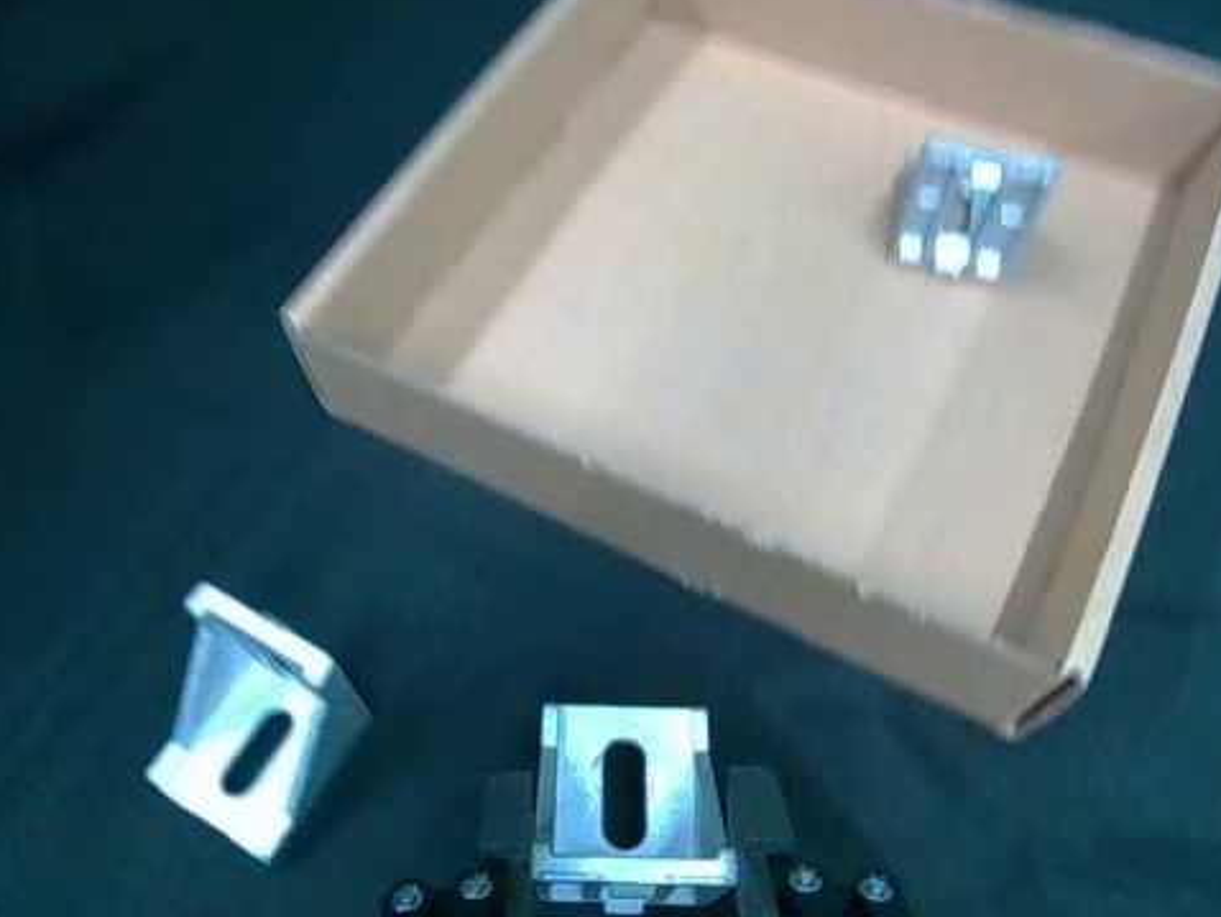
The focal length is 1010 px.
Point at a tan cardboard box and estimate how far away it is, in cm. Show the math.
Location: (581, 471)
Edge pixels: (408, 164), (1176, 420)
Size in pixels = √((1176 − 408)² + (420 − 164)²) = 810 px
Actual size ≈ 20.3 cm
Depth = focal length × actual size / size in pixels = 1010 × 20.3 / 810 = 25.3 cm
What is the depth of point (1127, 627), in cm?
24.6
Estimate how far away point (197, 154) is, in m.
0.339
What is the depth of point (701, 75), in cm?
34.9
